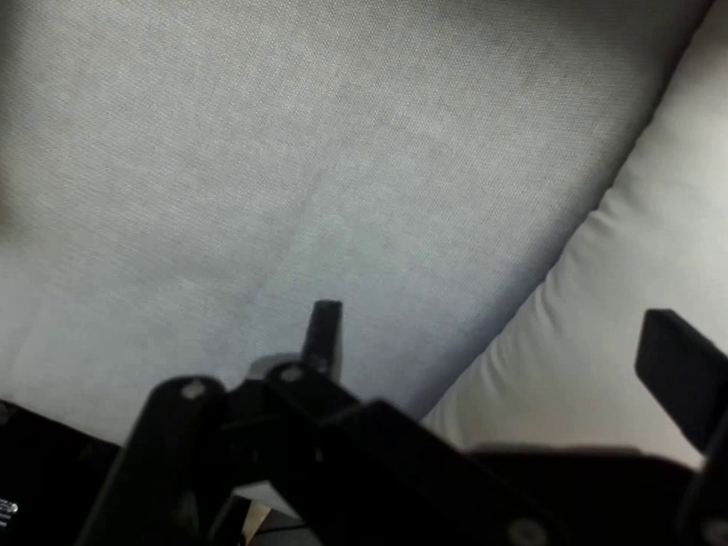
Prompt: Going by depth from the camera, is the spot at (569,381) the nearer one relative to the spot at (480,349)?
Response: Yes.

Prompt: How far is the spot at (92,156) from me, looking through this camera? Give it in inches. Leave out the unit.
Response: 14.3

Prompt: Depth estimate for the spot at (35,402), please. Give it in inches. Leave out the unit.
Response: 19.1

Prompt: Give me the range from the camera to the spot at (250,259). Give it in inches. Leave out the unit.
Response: 15.5

